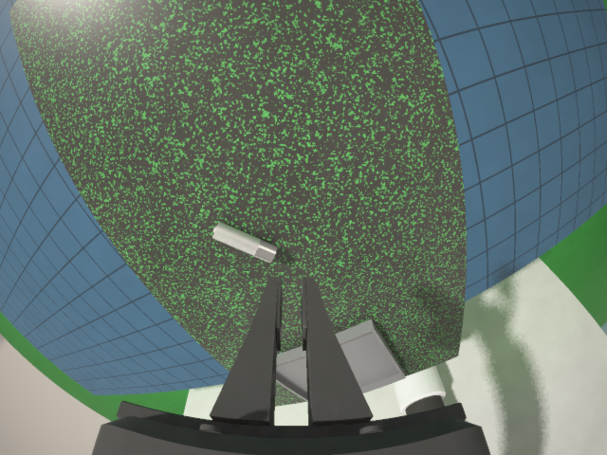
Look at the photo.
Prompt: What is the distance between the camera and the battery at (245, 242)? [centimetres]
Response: 19.8 cm

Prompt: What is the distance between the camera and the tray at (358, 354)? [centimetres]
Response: 29.7 cm

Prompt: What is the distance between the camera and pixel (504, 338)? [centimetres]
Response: 43.7 cm

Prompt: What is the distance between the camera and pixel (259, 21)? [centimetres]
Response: 13.2 cm

